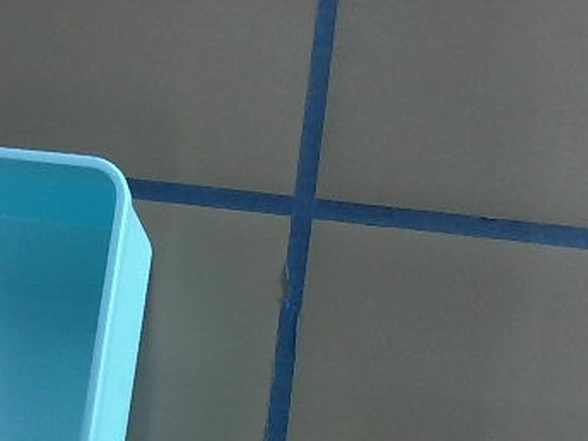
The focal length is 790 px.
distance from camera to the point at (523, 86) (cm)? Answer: 40.0
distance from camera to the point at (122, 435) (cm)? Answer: 35.7
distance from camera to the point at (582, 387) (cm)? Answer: 37.2
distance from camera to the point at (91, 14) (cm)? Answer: 41.0
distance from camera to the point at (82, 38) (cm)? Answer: 40.8
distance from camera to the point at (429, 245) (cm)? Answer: 38.5
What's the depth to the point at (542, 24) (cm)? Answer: 40.6
